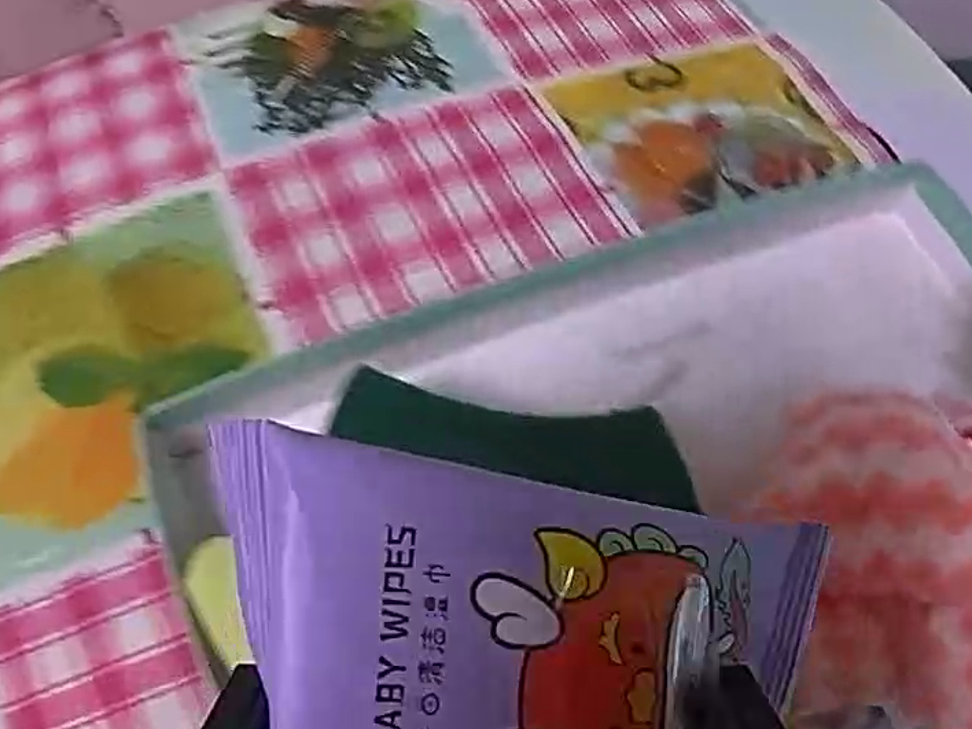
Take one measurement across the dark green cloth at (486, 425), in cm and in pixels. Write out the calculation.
Real size ≈ 9.1 cm
Edge pixels: (340, 397), (684, 463)
Size in pixels = √((684 - 340)² + (463 - 397)²) = 350 px
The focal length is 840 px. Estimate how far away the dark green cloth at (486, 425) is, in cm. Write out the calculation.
Depth = focal length × real size / size in pixels = 840 × 9.1 / 350 = 21.8 cm
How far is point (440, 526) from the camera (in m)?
0.102
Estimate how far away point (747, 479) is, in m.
0.253
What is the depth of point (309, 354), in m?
0.229
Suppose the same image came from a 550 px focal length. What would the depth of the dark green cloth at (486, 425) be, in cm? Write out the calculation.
Depth = focal length × real size / size in pixels = 550 × 9.1 / 350 = 14.3 cm
